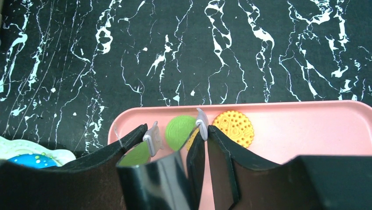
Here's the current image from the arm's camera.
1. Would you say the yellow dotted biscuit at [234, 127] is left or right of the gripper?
Right
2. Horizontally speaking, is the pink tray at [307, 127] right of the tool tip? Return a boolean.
True
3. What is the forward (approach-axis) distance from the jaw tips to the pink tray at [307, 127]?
About 3.7 centimeters
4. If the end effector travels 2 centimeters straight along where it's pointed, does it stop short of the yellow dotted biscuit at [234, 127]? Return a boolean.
True
